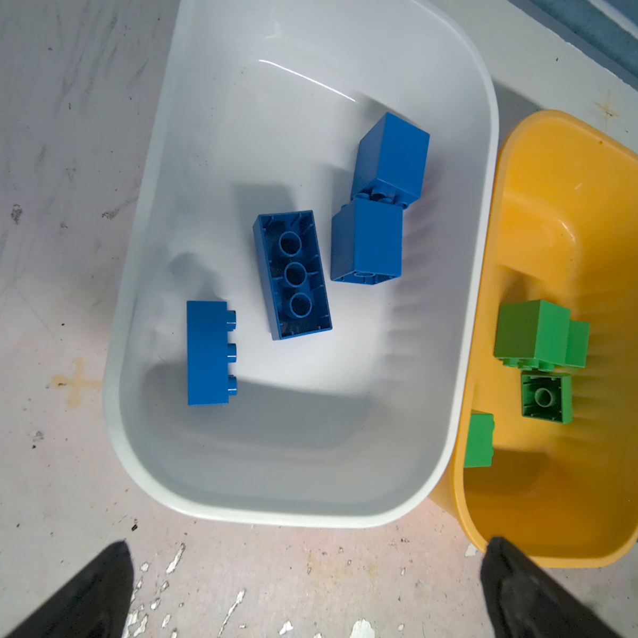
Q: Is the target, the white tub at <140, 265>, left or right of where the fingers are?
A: left
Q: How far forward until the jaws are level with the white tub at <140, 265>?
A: 2.9in
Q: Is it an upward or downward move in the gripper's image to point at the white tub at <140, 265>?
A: up
